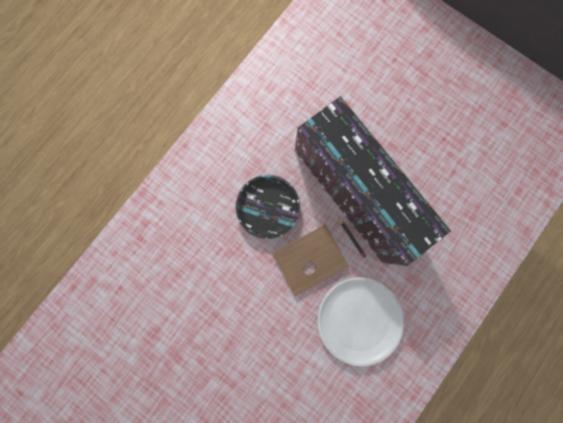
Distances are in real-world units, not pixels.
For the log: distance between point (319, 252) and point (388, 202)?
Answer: 158 mm.
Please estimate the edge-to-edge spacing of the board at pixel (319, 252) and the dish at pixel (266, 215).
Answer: 19 mm.
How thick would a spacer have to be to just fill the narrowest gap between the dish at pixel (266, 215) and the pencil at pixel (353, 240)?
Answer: 70 mm.
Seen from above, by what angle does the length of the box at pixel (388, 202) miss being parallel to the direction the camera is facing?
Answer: 36 degrees.
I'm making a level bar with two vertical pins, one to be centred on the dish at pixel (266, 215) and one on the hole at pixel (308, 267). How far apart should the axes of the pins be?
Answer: 129 mm.
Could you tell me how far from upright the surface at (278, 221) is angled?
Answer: 90 degrees.
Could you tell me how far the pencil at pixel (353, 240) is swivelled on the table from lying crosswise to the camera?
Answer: 57 degrees.
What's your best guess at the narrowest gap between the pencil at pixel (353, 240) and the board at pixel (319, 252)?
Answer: 24 mm.
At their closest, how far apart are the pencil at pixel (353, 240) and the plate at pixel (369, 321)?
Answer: 34 mm.
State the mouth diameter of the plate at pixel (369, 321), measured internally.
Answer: 139 mm.
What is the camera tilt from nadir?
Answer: 7 degrees.
